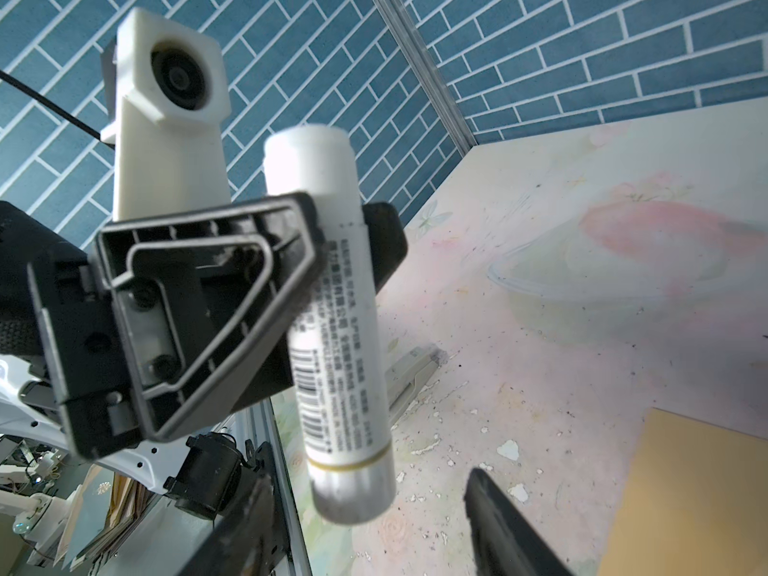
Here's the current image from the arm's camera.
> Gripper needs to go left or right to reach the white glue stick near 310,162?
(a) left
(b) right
a
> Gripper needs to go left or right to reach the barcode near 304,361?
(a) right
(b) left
b
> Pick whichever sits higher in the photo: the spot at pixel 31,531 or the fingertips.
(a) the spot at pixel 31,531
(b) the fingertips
b
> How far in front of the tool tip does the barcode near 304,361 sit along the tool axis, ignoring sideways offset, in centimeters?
0.6 centimeters
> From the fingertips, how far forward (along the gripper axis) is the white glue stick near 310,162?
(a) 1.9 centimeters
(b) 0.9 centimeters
a
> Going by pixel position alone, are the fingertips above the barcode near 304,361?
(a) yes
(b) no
b
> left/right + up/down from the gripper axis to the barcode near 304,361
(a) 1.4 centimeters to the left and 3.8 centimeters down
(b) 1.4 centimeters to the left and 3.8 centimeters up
b
